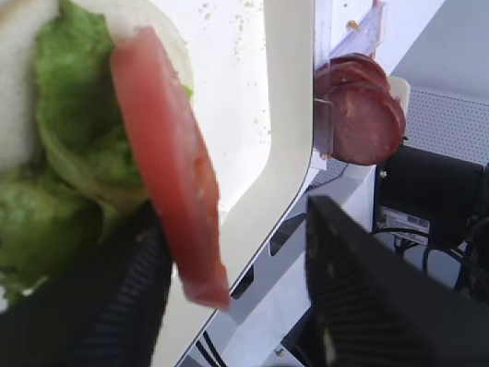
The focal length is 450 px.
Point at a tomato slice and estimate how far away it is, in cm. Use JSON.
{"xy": [169, 150], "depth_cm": 10.3}
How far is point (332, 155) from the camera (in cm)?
29.2
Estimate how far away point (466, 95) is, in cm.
172.5
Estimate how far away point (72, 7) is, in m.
0.114
